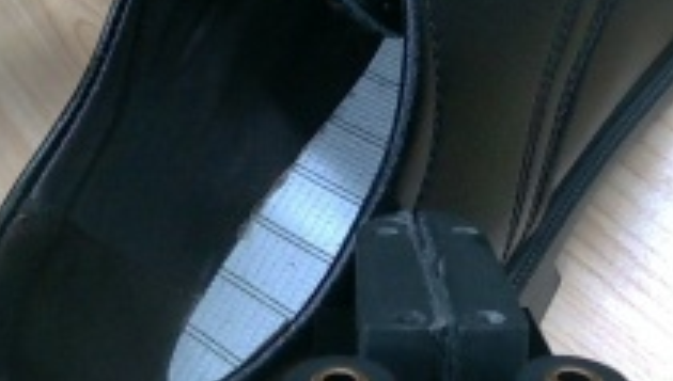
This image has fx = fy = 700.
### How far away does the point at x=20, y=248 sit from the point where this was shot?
Close to 144 millimeters.

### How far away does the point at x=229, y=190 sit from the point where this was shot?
Close to 188 millimeters.

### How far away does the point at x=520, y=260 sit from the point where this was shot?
Close to 151 millimeters.

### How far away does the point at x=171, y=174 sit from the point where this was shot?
Close to 175 millimeters.

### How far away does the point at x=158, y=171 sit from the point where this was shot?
Close to 172 millimeters.

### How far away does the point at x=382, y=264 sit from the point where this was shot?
Close to 90 millimeters.

